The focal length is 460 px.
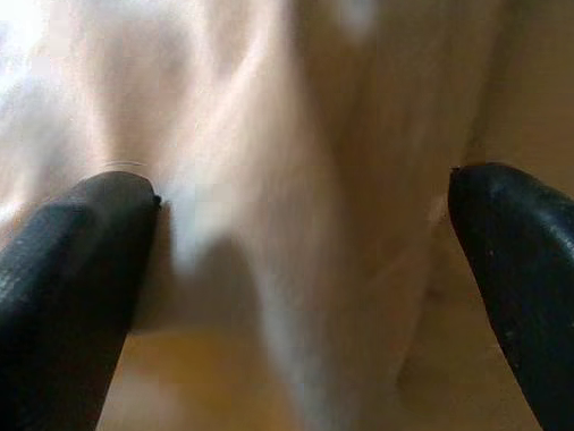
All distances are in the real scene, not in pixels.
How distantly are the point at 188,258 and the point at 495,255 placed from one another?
5.8 centimetres

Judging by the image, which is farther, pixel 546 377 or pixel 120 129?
pixel 120 129

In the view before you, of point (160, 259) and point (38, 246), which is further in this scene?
point (160, 259)

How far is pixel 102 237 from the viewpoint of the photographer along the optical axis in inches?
2.91

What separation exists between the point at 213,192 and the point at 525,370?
0.211 ft

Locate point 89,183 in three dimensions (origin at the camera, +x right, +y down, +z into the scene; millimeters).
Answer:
(-35, -6, 80)

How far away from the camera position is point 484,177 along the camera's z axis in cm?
9.6

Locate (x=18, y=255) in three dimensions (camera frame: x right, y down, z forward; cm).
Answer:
(-3.8, 0.6, 6.4)

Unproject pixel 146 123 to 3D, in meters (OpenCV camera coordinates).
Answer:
(-0.032, -0.021, 0.105)

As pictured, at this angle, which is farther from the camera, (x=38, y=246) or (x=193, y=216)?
(x=193, y=216)

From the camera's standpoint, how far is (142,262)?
0.086 metres

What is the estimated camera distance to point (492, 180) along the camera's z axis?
0.308 feet

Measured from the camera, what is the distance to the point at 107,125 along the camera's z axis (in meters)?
0.106

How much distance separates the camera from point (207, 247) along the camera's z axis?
0.290 ft

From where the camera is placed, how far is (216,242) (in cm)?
8.8

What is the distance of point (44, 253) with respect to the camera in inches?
2.54

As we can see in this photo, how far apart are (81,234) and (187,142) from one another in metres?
0.037

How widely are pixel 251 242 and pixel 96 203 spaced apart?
2.7 centimetres

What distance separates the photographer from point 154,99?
0.347 feet

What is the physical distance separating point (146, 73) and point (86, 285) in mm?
57

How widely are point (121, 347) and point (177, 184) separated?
3.4 cm
